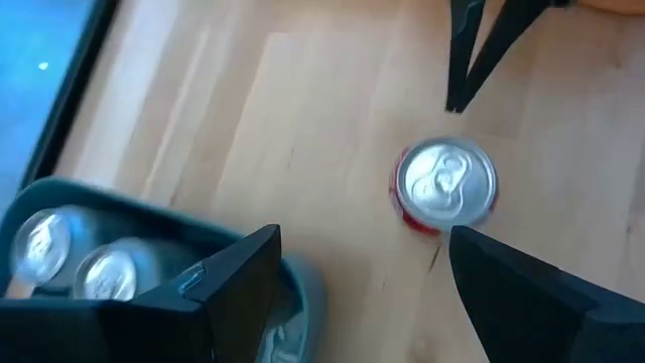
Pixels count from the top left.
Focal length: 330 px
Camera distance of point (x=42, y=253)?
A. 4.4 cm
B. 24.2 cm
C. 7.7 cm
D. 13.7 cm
B
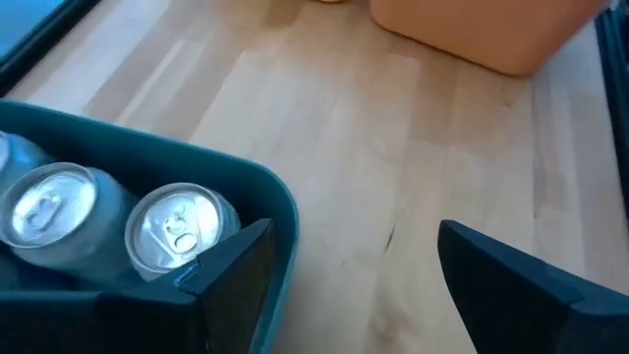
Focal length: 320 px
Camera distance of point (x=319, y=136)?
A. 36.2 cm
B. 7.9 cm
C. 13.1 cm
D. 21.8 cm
A
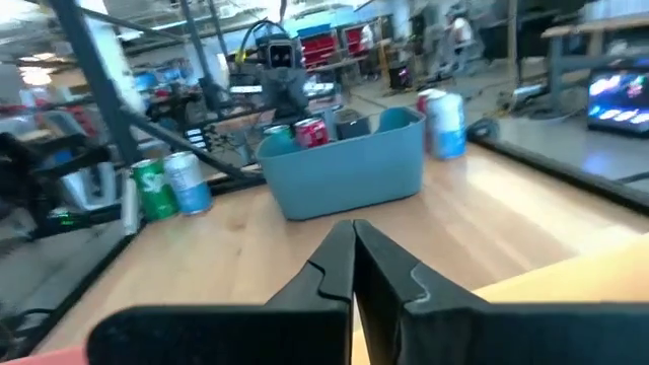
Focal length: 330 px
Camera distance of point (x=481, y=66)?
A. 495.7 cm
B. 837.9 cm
A
